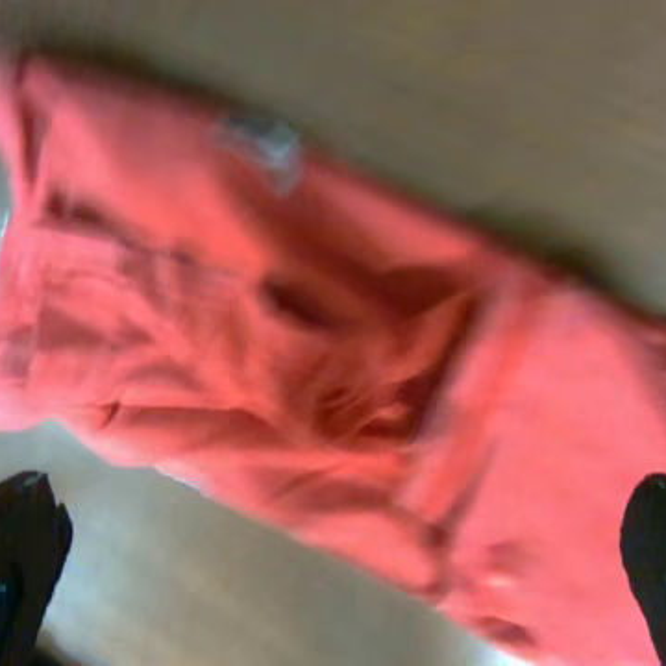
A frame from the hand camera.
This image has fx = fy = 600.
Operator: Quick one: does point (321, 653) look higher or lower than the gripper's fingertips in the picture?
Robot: In the picture, point (321, 653) appears lower than the gripper's fingertips.
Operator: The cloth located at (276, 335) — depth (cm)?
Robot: About 28.6 cm.
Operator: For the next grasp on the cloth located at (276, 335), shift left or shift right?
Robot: I'd say left.
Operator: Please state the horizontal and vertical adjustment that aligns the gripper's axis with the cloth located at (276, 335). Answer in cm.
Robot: It's 3.2 cm to the left and 5.0 cm down in the gripper's frame.
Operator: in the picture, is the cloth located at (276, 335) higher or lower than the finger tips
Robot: The cloth located at (276, 335) is higher in the picture.
